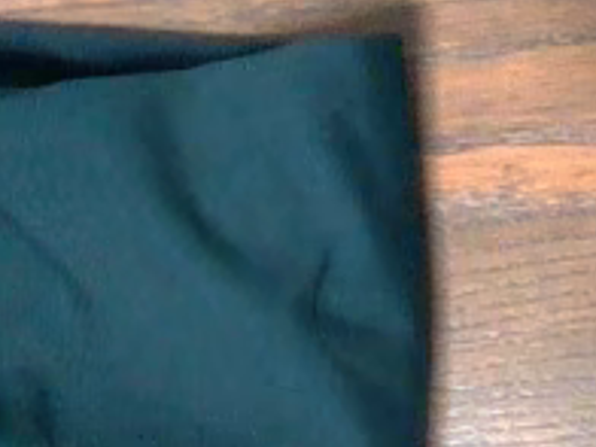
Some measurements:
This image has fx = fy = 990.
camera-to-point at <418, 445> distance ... 11 inches.
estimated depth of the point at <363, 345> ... 11 inches.
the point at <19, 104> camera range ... 12 inches.
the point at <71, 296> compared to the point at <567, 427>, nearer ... The point at <567, 427>.
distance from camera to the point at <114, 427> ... 12 inches.
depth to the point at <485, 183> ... 11 inches.
